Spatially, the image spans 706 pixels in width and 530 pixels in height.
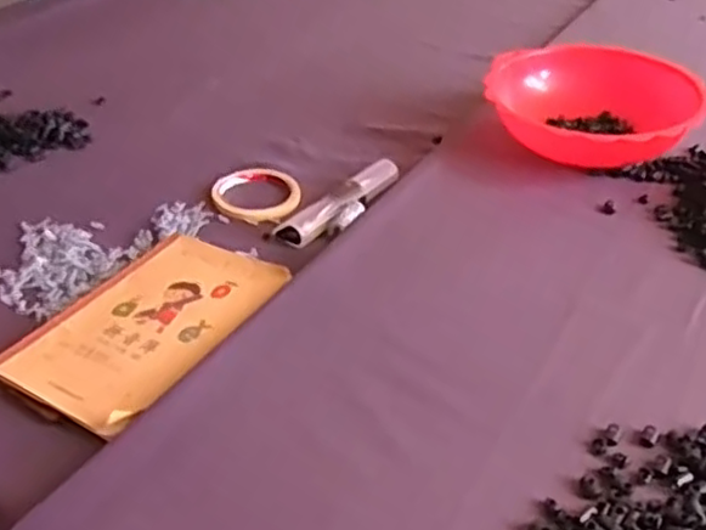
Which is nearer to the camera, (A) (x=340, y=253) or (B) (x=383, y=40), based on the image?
(A) (x=340, y=253)

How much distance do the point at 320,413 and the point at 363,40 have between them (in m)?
0.90

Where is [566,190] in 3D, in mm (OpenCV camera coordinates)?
(232, -81, 792)

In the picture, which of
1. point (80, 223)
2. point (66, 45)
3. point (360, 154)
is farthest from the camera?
point (66, 45)

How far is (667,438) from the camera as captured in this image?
51.9 cm

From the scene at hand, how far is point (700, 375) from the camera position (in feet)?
1.86

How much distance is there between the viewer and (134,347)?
0.65 meters

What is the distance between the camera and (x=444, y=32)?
1260 mm

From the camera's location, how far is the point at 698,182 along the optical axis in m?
0.75

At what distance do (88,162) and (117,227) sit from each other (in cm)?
13.7

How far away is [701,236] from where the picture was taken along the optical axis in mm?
695

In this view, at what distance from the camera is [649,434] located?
524 millimetres

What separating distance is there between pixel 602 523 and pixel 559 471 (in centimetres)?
5.2

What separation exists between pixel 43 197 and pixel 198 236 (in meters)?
0.18

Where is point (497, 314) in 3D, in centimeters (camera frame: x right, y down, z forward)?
(12.4, 4.2, 63.7)

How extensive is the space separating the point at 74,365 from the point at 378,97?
0.71 m

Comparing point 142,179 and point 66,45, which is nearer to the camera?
point 142,179

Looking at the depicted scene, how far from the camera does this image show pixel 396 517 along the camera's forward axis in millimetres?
488

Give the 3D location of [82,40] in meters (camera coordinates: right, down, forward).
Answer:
(-0.443, -0.371, 1.283)

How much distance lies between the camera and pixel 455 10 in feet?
4.26

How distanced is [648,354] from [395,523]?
25.0 cm

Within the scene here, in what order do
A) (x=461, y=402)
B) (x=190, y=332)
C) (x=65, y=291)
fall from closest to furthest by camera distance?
(x=461, y=402), (x=190, y=332), (x=65, y=291)
